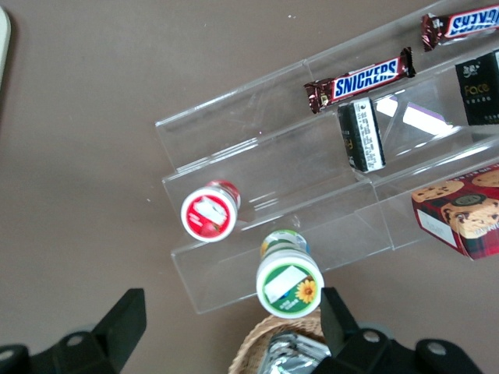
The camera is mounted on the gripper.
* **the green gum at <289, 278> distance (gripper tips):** 0.10 m
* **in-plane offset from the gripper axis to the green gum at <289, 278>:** 0.04 m right, 0.03 m down
